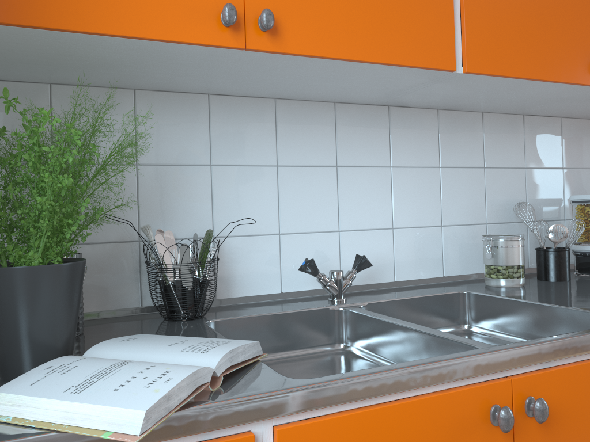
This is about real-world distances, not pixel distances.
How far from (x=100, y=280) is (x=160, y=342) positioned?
1.59 feet

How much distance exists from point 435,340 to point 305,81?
2.18 feet

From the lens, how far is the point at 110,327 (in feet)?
3.57

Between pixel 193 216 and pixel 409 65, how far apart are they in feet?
2.06

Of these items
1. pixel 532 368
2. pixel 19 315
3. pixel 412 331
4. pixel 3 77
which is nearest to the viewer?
pixel 19 315

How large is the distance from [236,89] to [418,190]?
0.66 metres

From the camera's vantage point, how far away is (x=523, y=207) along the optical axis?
5.77ft

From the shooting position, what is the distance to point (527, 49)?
128 cm

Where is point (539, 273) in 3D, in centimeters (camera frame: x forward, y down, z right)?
(157, 18, 80)

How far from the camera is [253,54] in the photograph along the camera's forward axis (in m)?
1.01

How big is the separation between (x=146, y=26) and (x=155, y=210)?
0.49 meters

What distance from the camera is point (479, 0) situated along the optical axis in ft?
3.99

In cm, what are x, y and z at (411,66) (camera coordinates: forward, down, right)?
(114, -33, 29)

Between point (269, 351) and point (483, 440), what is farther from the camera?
point (269, 351)

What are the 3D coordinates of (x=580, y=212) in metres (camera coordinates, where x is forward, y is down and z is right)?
(1.64, -0.01, 0.97)

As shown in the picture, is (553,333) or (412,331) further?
(553,333)

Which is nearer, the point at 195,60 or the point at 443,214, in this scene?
the point at 195,60

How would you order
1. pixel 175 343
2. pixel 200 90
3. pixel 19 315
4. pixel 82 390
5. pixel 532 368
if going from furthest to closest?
pixel 200 90
pixel 532 368
pixel 175 343
pixel 19 315
pixel 82 390

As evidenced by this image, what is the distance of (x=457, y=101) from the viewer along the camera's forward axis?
1.51m

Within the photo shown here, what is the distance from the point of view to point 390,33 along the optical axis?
1.11 meters

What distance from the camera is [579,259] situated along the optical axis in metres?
1.65

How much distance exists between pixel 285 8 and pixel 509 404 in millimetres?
821

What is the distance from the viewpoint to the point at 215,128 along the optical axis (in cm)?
132
